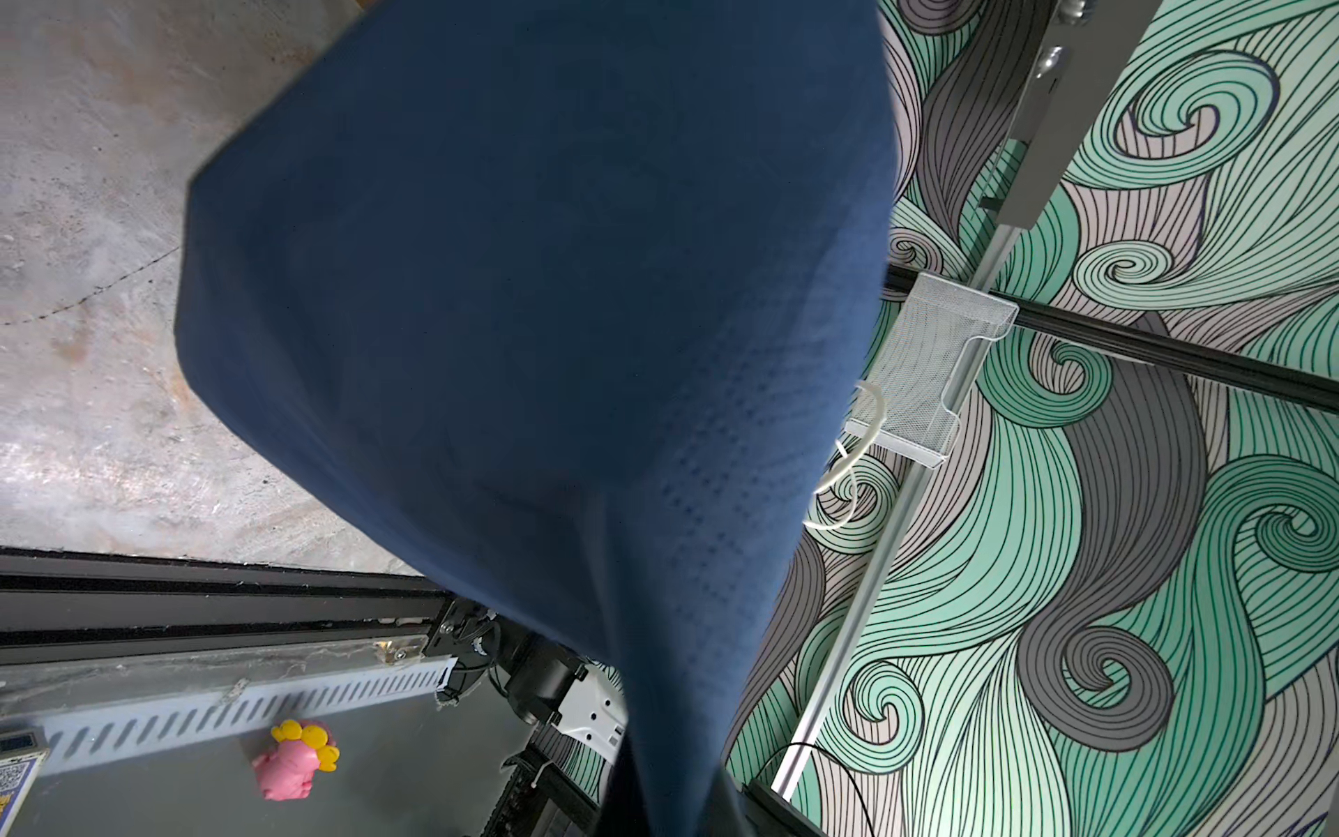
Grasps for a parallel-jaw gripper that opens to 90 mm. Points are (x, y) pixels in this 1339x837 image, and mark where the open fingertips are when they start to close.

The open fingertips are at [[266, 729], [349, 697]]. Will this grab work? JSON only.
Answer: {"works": false, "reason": "slips"}

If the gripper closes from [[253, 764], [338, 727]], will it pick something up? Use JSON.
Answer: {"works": true}

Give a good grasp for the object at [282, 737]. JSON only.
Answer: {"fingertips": [[251, 769], [337, 729]]}

